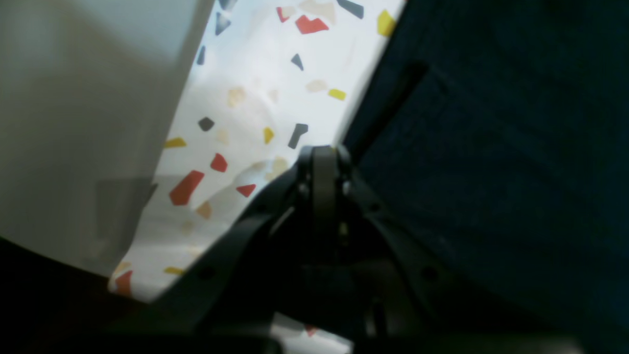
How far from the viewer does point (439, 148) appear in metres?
0.156

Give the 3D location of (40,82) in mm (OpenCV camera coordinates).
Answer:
(-148, -51, 155)

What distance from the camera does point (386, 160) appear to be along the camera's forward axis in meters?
0.157

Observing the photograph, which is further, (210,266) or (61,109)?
(61,109)

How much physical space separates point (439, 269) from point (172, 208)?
0.135 meters

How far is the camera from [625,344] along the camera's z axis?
0.542ft

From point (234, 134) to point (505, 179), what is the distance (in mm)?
152

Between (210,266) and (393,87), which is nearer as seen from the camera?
(210,266)

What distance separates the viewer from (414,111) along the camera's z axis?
0.155 m

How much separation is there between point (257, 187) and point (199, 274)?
0.313 ft

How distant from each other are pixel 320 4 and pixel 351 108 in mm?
56

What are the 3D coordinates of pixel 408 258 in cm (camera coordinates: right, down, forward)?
(2.2, 1.9, 6.6)

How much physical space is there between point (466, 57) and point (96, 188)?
0.216 meters

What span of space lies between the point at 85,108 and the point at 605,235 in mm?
303

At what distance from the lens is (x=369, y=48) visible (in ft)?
0.500

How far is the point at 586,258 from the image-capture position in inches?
6.27

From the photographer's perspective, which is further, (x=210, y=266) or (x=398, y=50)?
(x=398, y=50)

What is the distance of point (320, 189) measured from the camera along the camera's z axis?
99mm

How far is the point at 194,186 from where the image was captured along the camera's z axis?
0.151 meters

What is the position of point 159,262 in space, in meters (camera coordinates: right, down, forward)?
(-0.081, 0.045, 0.148)

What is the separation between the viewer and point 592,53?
150 mm
